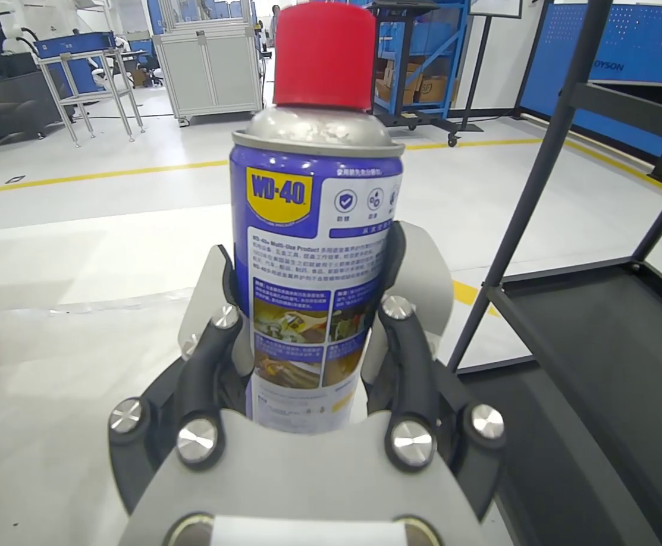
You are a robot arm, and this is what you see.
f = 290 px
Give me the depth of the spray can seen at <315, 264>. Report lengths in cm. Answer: 8.8 centimetres
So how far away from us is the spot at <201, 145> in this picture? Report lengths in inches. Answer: 92.0 inches
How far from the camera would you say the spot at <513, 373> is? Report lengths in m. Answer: 0.806 metres
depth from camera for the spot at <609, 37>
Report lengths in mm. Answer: 1707 millimetres
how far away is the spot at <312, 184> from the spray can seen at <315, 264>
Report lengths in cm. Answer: 2.5 centimetres
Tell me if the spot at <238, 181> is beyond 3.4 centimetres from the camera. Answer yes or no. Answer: yes
